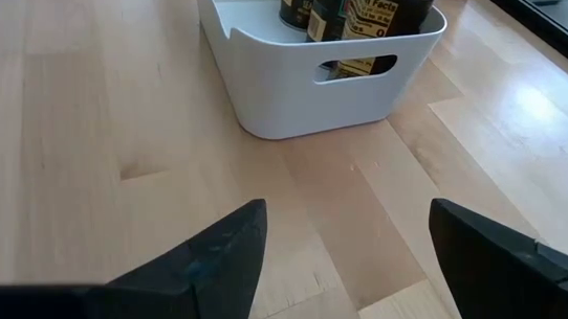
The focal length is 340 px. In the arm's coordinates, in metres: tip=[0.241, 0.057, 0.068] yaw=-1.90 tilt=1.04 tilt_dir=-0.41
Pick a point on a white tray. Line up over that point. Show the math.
White tray: pixel (288, 104)
Spot straight below the gripper: (322, 296)
Offset right in the image ≈ -0.025 m
Offset up in the image ≈ 0.096 m
Image right, in the arm's axes = (cos(yaw), sin(yaw)) = (cos(-1.90), sin(-1.90)) = (-0.323, -0.946)
Image up, in the arm's axes = (-sin(yaw), cos(yaw)) = (0.946, -0.323)
Move = offset right * image right + offset up * image up = -0.025 * (-0.323, -0.946) + 0.096 * (0.946, -0.323) = (0.099, -0.007) m
New position = tip + move = (0.241, 0.057) + (0.099, -0.007) = (0.340, 0.050) m
Distance to move = sqrt(0.099^2 + (-0.007)^2) = 0.099 m
Already lined up (within 0.02 m)? 0.099 >= 0.02, so no
